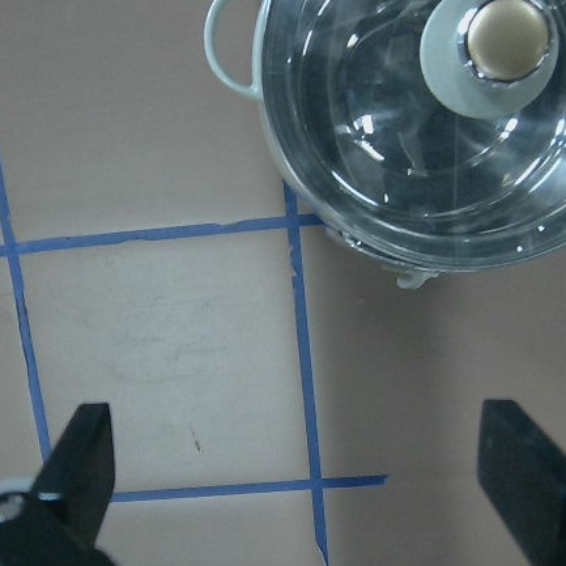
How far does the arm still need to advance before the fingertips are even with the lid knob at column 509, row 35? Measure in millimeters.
156 mm
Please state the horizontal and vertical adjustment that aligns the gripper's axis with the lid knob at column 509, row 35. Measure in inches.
Right by 4.2 in, then up by 4.7 in
